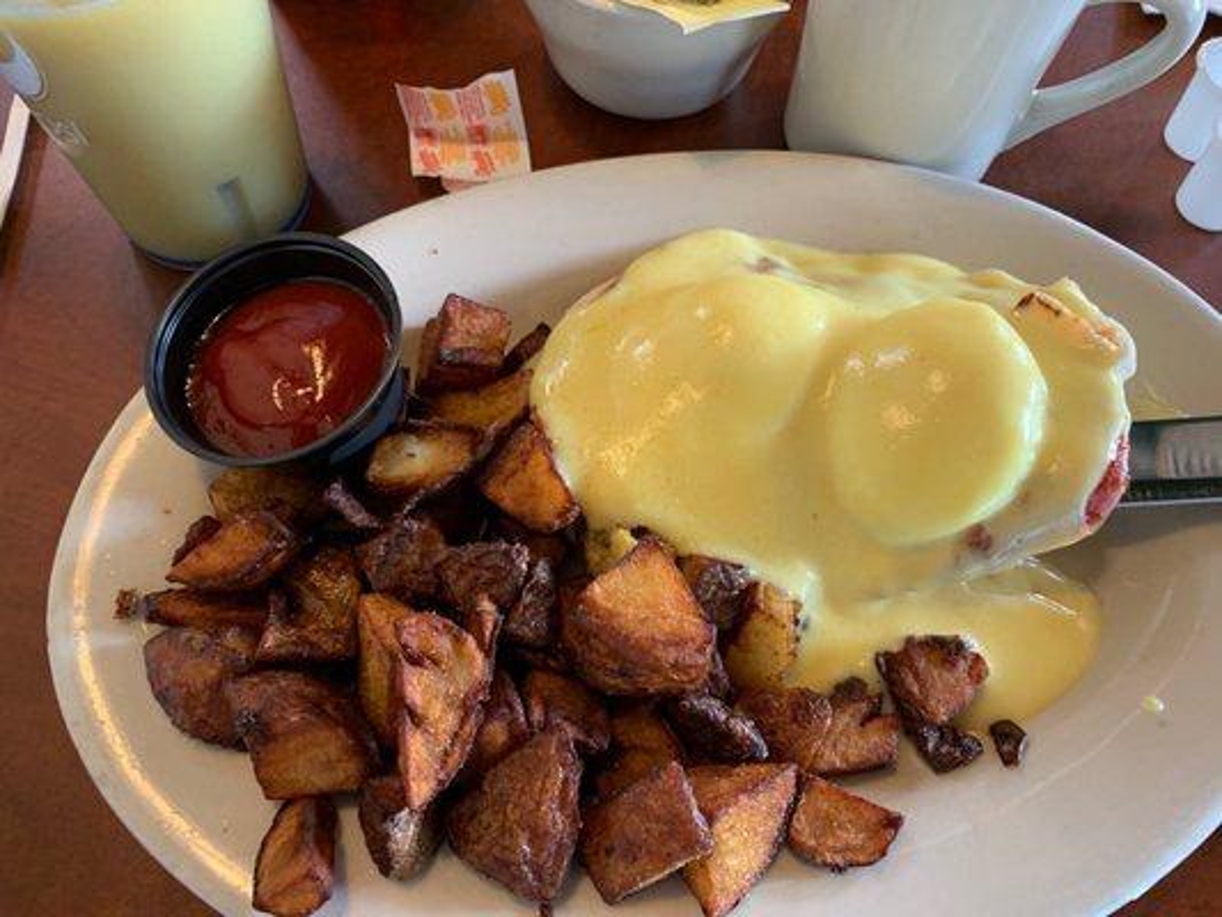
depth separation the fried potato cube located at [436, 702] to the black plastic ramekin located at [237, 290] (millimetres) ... 59
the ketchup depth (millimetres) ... 363
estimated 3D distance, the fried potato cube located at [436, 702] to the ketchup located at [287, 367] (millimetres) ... 97
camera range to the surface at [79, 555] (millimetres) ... 367
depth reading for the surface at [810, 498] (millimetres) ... 365
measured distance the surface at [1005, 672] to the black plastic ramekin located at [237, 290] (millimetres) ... 221
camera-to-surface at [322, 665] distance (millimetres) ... 348
